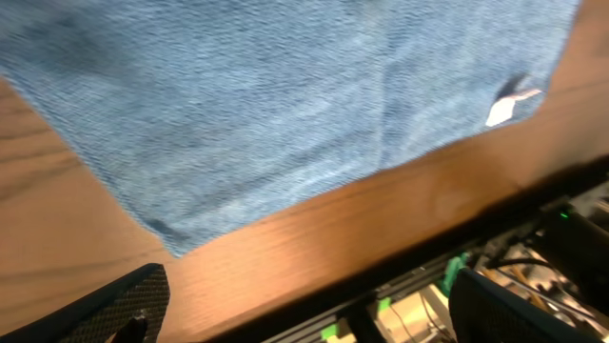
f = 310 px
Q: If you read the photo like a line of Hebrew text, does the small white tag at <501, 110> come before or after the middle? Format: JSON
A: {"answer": "before"}
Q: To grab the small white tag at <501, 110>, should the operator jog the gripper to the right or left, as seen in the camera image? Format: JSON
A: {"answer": "right"}
